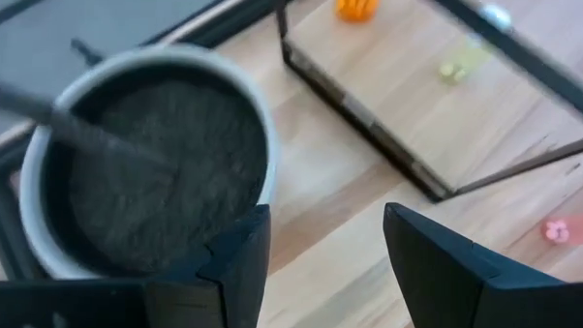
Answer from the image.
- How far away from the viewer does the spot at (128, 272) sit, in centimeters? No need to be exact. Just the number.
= 17
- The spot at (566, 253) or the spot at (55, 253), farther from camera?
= spot at (566, 253)
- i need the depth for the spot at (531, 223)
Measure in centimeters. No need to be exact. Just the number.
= 27
